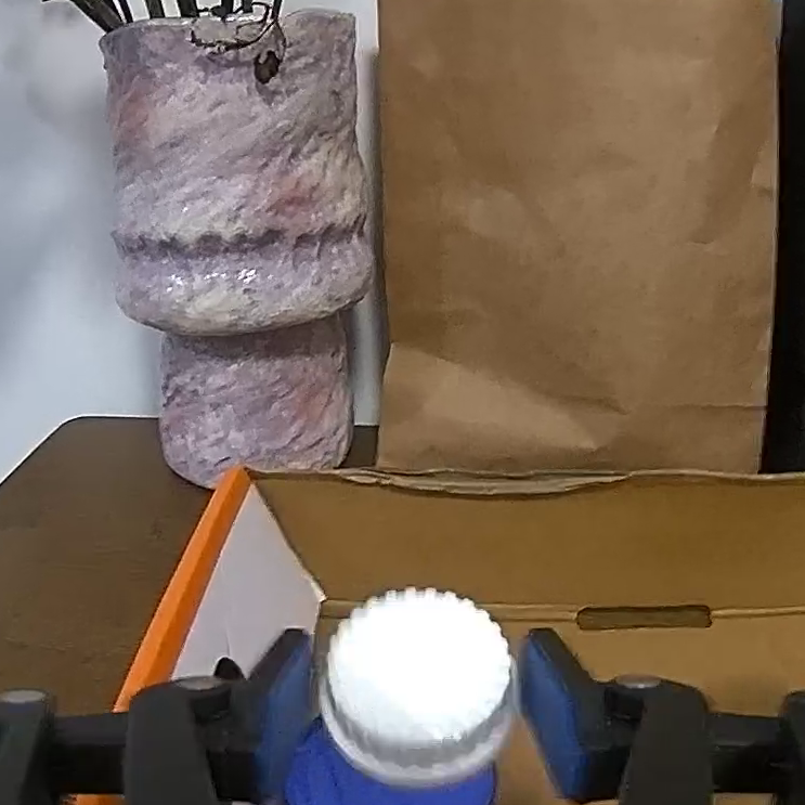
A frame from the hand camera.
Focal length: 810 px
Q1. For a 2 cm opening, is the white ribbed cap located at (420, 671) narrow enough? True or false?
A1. false

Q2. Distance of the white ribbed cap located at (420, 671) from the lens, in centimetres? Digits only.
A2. 14.0

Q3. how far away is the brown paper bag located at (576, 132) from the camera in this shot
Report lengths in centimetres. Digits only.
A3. 36.4

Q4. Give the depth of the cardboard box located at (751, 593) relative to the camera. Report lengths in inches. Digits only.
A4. 12.5

